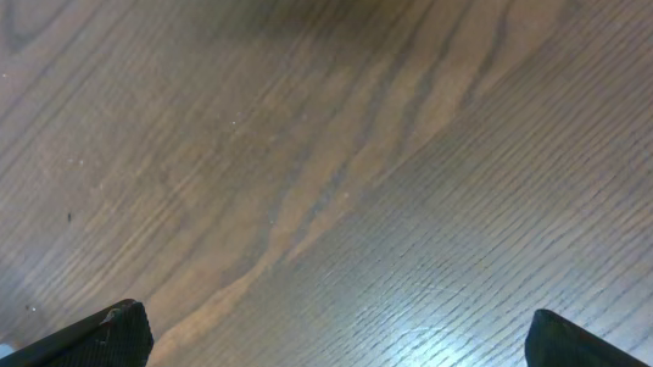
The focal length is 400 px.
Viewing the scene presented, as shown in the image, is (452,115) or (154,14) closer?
(452,115)

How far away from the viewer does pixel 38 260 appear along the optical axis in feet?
1.008

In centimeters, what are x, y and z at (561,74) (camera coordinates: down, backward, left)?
(-5.7, -20.6, -12.4)

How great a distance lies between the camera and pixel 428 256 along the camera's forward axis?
0.232m

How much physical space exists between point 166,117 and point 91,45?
3.02 inches

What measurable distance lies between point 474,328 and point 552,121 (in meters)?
0.125

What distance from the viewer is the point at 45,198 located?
0.984 ft

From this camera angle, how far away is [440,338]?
0.234 m

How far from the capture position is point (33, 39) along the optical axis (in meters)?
0.290

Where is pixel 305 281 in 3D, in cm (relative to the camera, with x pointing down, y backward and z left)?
(6.3, -25.2, 1.3)

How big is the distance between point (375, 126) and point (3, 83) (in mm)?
284

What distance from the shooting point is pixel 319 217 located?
24.7 cm

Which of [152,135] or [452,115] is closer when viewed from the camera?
[452,115]

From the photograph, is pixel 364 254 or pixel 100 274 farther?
pixel 100 274

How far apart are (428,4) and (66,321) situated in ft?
1.124

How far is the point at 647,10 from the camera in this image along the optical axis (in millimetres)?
194

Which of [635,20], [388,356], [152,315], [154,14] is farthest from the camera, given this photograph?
[152,315]

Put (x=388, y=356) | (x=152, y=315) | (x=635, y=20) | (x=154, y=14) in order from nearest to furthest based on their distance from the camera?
(x=635, y=20)
(x=388, y=356)
(x=154, y=14)
(x=152, y=315)

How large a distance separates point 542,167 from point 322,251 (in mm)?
136

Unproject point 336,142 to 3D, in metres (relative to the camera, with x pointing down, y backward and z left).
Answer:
(-0.025, -0.240, -0.006)

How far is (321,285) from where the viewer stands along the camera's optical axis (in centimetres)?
25.0

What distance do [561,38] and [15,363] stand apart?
0.248 meters

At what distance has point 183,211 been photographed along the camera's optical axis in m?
0.271
